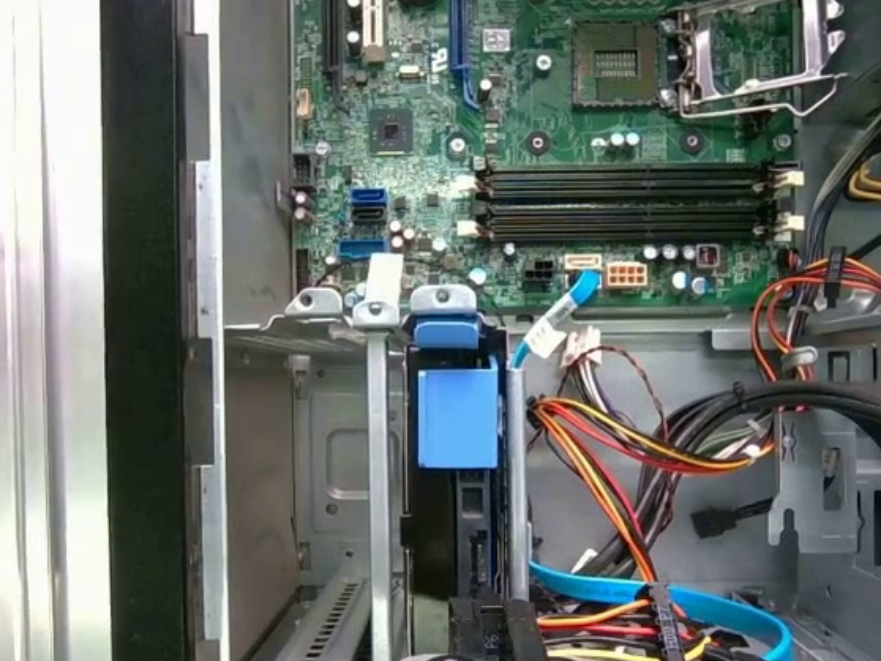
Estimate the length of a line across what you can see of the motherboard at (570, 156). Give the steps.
True span ≈ 24.1 cm
Edge pixels: (296, 156), (793, 156)
Span in pixels = 793 - 296 = 497 px
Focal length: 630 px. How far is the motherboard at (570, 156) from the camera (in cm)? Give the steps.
Depth = focal length · true span / span in pixels = 630 · 24.1 / 497 = 30.5 cm
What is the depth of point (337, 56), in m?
0.298
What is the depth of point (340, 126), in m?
0.304
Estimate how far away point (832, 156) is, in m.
0.310
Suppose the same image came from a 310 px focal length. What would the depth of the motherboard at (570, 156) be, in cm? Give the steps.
Depth = focal length · true span / span in pixels = 310 · 24.1 / 497 = 15.0 cm
